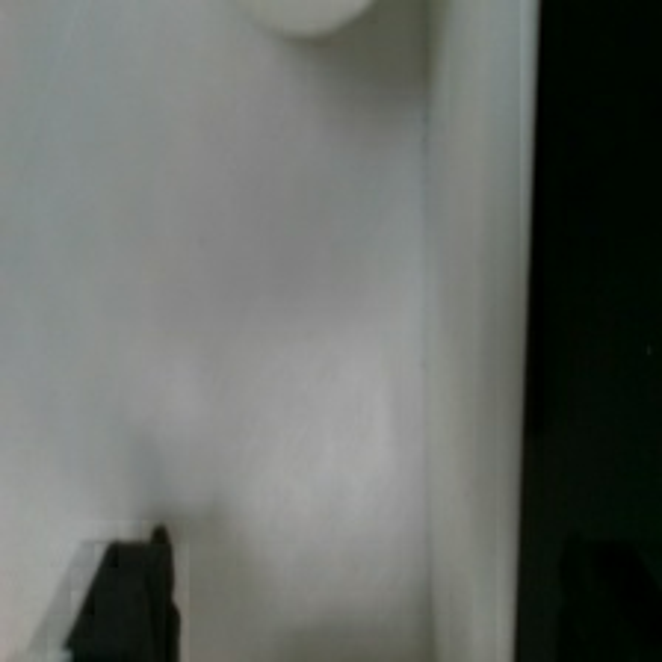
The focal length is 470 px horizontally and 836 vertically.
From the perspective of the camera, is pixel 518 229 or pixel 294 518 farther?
pixel 294 518

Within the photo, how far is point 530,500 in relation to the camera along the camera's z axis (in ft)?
0.286

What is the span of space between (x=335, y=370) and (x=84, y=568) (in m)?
0.056

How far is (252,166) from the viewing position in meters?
0.084

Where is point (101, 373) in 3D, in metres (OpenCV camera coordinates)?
(-0.044, 0.005, 0.089)

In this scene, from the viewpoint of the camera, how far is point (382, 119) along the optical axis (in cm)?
8.4

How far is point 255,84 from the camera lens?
3.20 inches

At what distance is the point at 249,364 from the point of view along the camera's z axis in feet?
0.299

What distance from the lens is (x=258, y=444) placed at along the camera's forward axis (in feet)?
0.310

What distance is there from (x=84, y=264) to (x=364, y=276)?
51 mm

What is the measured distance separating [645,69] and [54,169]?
0.101 m

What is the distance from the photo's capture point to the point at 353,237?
8.8cm

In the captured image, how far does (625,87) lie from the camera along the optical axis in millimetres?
75

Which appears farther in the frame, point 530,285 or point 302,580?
point 302,580

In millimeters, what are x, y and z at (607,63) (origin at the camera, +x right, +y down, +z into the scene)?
(43, -23, 74)

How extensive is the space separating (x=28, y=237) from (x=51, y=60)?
18 mm

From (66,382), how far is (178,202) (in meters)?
0.030

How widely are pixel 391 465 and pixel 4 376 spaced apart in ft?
0.247

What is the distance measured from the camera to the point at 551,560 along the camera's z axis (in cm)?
9.0

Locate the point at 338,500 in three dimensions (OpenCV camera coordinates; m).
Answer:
(0.001, 0.021, 0.098)
